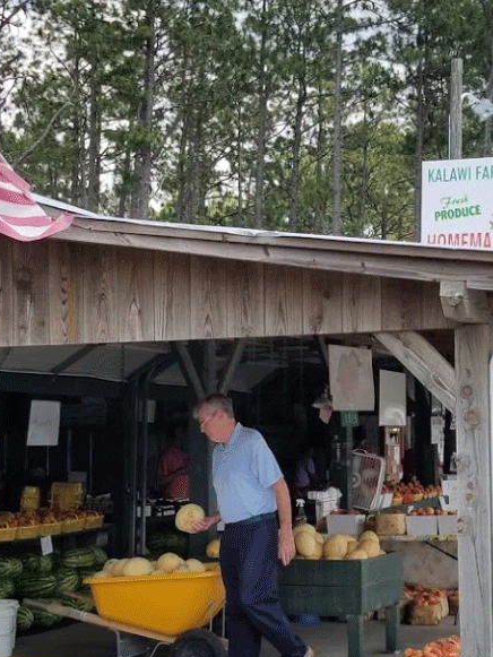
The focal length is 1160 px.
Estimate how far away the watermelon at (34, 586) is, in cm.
1052.3
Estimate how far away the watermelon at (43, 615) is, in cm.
1029.7
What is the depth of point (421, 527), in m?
10.47
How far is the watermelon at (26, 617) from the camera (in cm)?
1008.6
